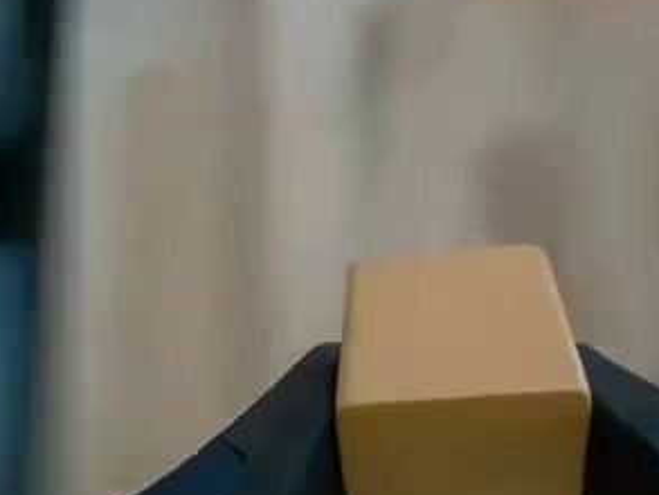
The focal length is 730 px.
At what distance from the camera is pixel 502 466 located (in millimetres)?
82

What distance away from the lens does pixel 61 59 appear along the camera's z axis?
13.35 inches

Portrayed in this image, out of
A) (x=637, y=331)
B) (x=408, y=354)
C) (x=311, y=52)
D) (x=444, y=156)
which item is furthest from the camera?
(x=311, y=52)

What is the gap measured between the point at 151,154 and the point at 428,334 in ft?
0.83

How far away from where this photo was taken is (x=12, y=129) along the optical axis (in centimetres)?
34.1

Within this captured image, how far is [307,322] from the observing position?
29.4 cm

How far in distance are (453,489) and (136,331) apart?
9.76 inches

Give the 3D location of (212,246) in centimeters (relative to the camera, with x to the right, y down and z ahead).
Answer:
(-4.8, 0.0, 30.9)

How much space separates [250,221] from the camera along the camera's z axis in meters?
0.31

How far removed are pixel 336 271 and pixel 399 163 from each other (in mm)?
50

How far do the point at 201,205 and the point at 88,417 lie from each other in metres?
0.10

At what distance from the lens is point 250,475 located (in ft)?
0.22

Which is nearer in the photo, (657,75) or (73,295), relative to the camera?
(657,75)

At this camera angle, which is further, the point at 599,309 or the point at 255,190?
the point at 255,190

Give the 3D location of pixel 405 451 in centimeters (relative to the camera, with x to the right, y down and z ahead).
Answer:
(0.9, 2.3, 8.2)

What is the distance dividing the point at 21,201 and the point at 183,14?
0.358ft

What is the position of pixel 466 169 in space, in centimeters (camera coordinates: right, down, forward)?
(5.5, -3.1, 28.5)

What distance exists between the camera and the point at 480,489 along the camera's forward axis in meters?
0.08

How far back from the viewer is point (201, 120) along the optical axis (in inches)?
12.51

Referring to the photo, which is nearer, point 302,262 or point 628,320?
point 628,320

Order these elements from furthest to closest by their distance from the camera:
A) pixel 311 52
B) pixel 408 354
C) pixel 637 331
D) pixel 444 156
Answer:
1. pixel 311 52
2. pixel 444 156
3. pixel 637 331
4. pixel 408 354

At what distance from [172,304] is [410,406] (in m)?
0.24

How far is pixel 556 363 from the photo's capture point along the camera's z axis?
81mm
